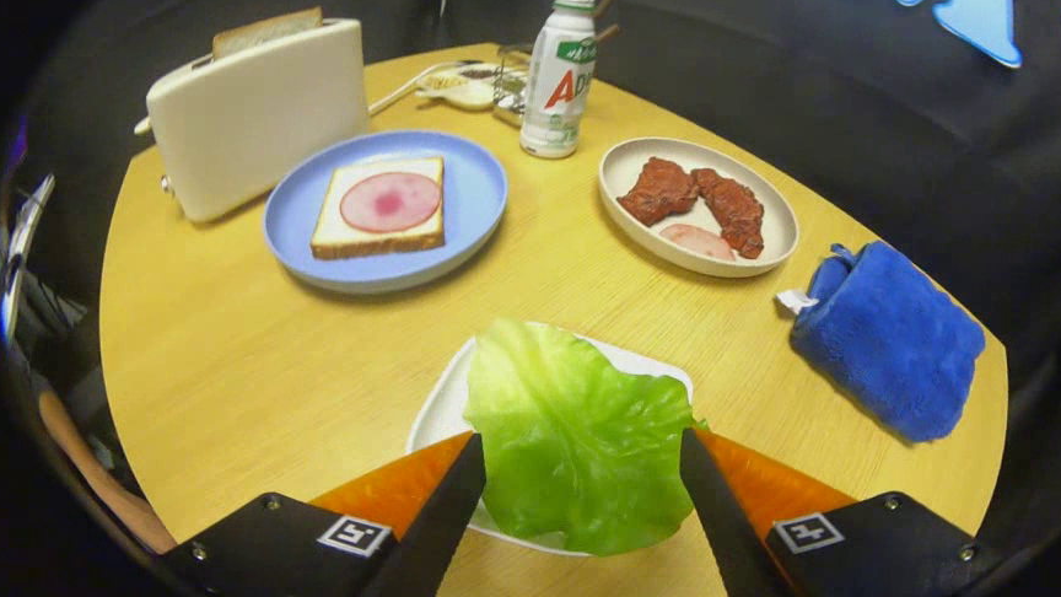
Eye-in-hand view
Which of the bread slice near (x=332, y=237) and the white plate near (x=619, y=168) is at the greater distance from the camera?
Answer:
the white plate
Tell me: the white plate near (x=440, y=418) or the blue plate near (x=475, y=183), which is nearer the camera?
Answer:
the white plate
